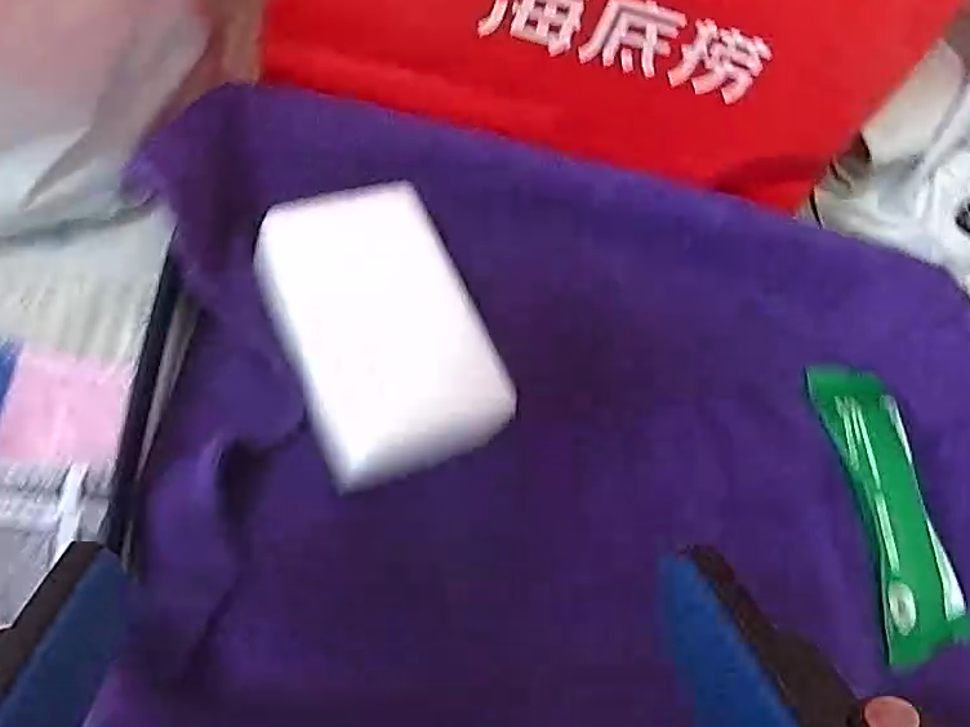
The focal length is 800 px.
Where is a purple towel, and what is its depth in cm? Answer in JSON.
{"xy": [445, 632], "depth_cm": 21.2}
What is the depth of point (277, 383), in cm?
22.7
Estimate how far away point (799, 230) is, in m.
0.288
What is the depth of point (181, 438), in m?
0.202
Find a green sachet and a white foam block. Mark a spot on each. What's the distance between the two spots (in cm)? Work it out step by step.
Green sachet: pixel (925, 615), depth ≈ 24.5 cm
White foam block: pixel (381, 329), depth ≈ 22.1 cm
Offset in the image plane ≈ 23.7 cm
Depth offset = 24.5 - 22.1 = 2.4 cm
Total distance = √(offset in the image plane² + depth offset²) = √(23.7² + 2.4²) = 23.8 cm
